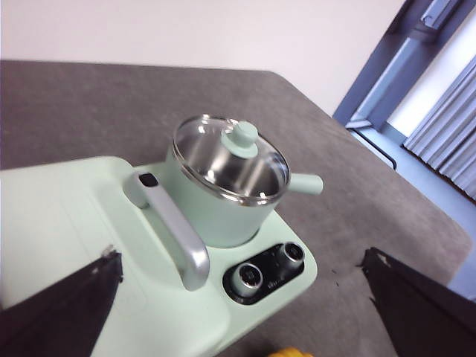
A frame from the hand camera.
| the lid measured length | 15 centimeters |
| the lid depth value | 40 centimeters |
